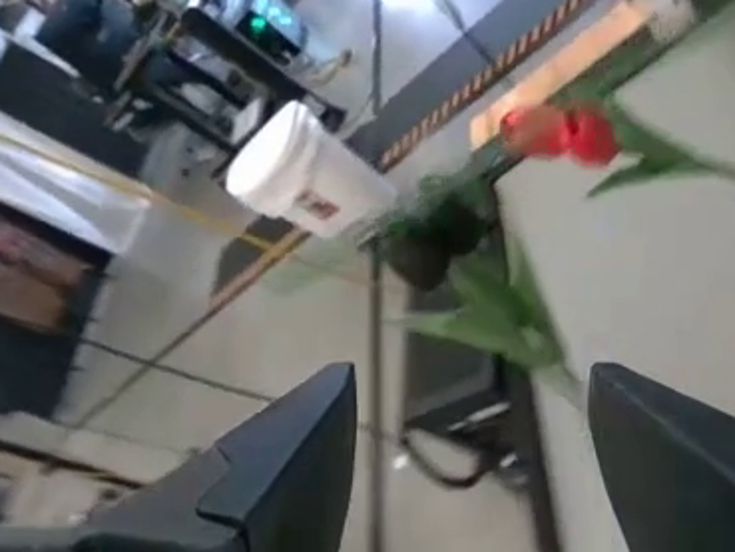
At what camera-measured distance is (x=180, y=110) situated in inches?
171.15

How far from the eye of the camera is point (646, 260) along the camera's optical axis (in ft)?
2.10

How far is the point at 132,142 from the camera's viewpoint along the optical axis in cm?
509.8

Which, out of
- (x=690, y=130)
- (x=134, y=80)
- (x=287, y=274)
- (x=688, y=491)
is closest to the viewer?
(x=688, y=491)

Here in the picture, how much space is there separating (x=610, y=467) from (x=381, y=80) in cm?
364.5

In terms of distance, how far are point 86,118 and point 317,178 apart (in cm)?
309.1

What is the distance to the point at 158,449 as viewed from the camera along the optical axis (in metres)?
3.55

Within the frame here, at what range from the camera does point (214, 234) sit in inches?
176.83

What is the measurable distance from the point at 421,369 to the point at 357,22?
11.408 ft

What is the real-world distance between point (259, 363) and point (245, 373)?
0.12m

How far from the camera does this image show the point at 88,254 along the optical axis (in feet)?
16.77

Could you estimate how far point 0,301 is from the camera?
183.70 inches

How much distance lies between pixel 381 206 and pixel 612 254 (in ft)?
6.97

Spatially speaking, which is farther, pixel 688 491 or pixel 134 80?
pixel 134 80

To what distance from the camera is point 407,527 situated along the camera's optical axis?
1917 millimetres

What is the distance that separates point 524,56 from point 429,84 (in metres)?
0.61

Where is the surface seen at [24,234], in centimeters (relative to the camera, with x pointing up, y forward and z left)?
(29.9, 486.9, 245.1)

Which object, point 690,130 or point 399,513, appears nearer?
point 690,130

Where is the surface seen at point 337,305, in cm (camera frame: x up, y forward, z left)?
(-13.1, 283.5, 12.2)

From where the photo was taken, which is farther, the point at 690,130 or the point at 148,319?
the point at 148,319

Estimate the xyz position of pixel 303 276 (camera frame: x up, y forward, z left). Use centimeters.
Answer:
(-0.1, 321.6, 30.3)

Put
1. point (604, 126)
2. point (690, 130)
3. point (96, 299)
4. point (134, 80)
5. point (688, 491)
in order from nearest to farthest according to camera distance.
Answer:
point (688, 491) < point (604, 126) < point (690, 130) < point (134, 80) < point (96, 299)

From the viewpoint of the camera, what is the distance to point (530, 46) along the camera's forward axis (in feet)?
8.52
